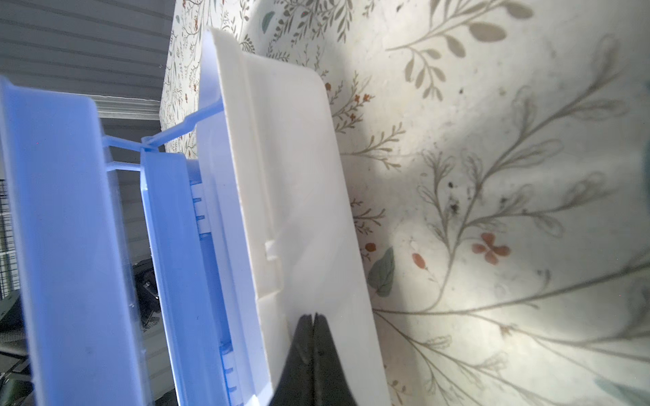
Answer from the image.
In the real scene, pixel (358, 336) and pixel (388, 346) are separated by four centimetres, point to point.
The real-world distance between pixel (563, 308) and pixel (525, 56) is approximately eight centimetres.
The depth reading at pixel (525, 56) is eight centimetres.
